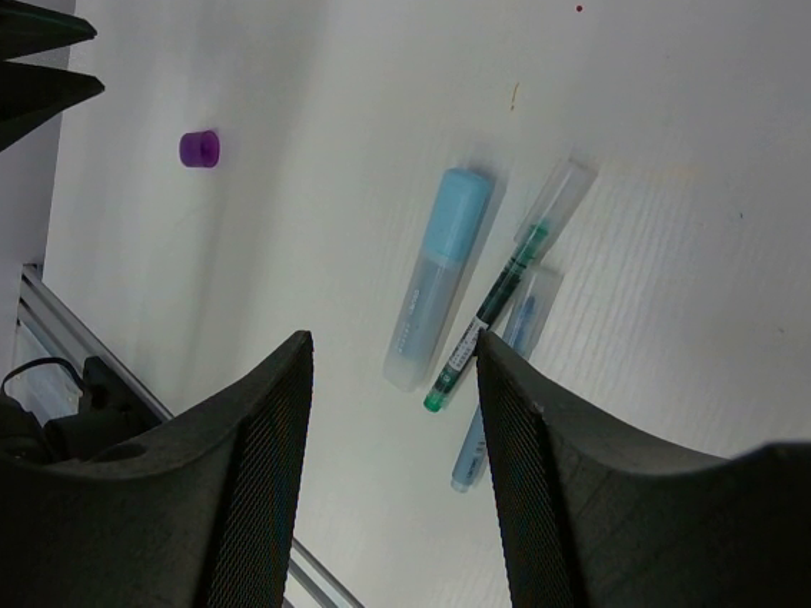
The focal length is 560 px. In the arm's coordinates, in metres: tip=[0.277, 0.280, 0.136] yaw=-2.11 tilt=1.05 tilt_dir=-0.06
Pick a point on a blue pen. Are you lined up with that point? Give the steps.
Blue pen: pixel (541, 285)
Spot straight below the gripper: (573, 315)
Error right in the picture: about -0.014 m
Error up in the picture: about 0.014 m
Picture right, in the arm's axes = (cos(yaw), sin(yaw)) = (cos(-2.11), sin(-2.11)) = (-0.513, -0.858)
Picture up, in the arm's axes = (-sin(yaw), cos(yaw)) = (0.858, -0.513)
Move = error right * picture right + error up * picture up = -0.014 * (-0.513, -0.858) + 0.014 * (0.858, -0.513) = (0.019, 0.005) m
Goal = tip + move = (0.277, 0.280) + (0.019, 0.005) = (0.296, 0.285) m
Distance to move = sqrt(0.019^2 + 0.005^2) = 0.01965 m
Lined up (within 0.02 m)? 0.01965 < 0.02, so yes
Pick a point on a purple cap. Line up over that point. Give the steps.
Purple cap: pixel (200, 143)
Spot straight below the gripper: (573, 315)
Error right in the picture: about -0.270 m
Error up in the picture: about 0.115 m
Picture right, in the arm's axes = (cos(yaw), sin(yaw)) = (cos(-2.11), sin(-2.11)) = (-0.513, -0.858)
Picture up, in the arm's axes = (-sin(yaw), cos(yaw)) = (0.858, -0.513)
Move = error right * picture right + error up * picture up = -0.270 * (-0.513, -0.858) + 0.115 * (0.858, -0.513) = (0.237, 0.173) m
Goal = tip + move = (0.277, 0.280) + (0.237, 0.173) = (0.514, 0.453) m
Distance to move = sqrt(0.237^2 + 0.173^2) = 0.293 m
Lined up already (within 0.02 m)? 0.293 >= 0.02, so no
